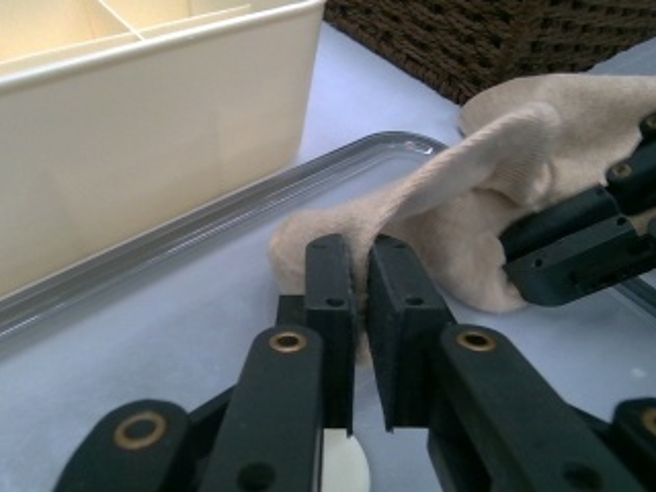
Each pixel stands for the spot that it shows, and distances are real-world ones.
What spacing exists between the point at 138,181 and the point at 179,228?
28mm

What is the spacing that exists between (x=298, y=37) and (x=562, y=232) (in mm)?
114

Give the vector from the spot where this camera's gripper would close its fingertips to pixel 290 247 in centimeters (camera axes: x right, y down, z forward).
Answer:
(-1.6, -0.7, 2.6)

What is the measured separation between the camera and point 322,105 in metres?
0.247

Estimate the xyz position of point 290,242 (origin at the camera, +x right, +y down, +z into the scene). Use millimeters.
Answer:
(-12, -1, 140)

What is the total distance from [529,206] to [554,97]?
0.237 feet

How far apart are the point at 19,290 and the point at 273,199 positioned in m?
0.101

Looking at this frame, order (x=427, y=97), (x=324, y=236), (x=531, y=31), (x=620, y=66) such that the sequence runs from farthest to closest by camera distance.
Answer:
(x=620, y=66) → (x=427, y=97) → (x=531, y=31) → (x=324, y=236)

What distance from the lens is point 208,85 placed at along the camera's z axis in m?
0.144

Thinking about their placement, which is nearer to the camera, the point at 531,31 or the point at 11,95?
the point at 11,95

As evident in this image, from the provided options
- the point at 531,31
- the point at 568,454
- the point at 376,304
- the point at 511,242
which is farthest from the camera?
the point at 531,31

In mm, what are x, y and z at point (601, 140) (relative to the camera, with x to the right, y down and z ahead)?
(122, -47, 204)

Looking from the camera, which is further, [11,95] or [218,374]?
[218,374]

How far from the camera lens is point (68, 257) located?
153 millimetres

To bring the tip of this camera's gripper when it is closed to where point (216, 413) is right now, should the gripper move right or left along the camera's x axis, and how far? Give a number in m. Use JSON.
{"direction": "left", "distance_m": 0.021}

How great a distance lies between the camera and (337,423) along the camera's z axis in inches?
3.01

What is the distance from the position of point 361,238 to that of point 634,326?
132 mm

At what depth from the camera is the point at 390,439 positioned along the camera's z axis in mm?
136

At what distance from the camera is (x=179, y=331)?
15.0 cm

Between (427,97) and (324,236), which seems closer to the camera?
(324,236)

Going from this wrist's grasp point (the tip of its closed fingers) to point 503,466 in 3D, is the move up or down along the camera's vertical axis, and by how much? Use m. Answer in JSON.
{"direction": "down", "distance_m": 0.017}

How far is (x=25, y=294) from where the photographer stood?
0.147 meters

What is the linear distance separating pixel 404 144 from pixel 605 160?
90 mm

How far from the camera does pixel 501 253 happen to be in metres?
0.165

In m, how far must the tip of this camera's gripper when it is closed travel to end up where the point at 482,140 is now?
0.051

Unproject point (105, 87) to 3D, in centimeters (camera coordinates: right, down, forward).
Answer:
(-6.2, -4.4, 12.1)

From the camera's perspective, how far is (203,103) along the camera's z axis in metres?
0.148
